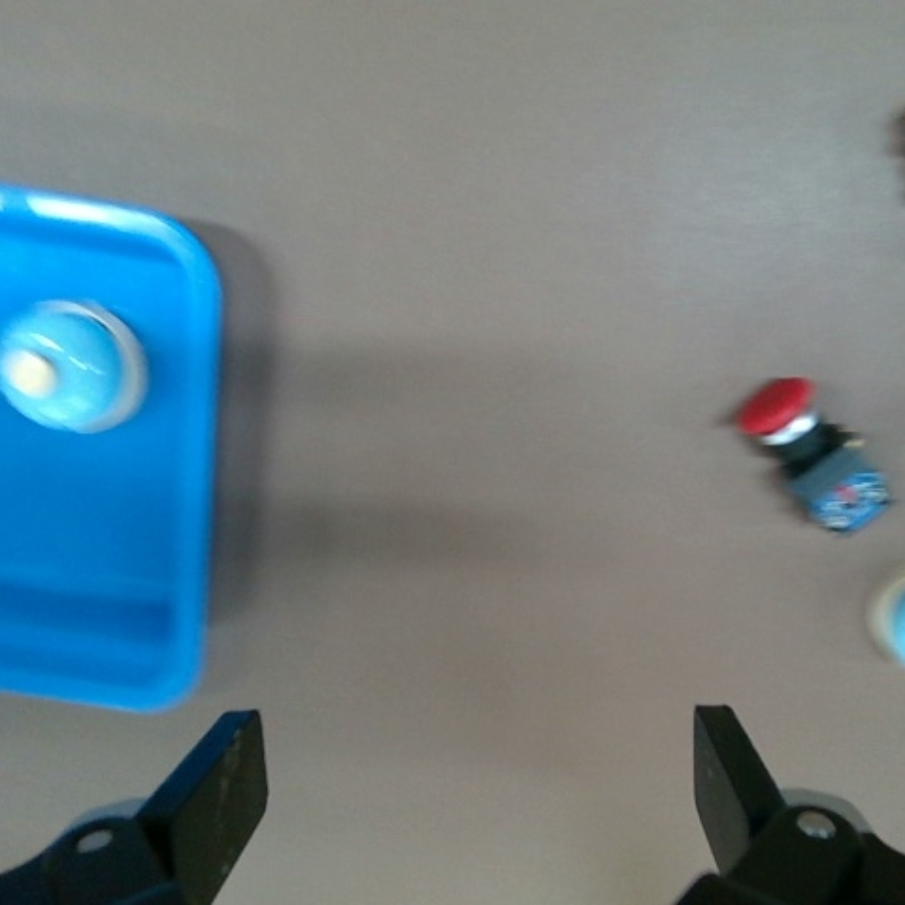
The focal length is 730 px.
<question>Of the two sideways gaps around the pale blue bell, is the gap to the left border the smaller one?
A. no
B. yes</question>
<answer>B.</answer>
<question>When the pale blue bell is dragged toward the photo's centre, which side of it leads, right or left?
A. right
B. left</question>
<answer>A.</answer>
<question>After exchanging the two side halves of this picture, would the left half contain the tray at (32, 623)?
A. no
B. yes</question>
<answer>A.</answer>
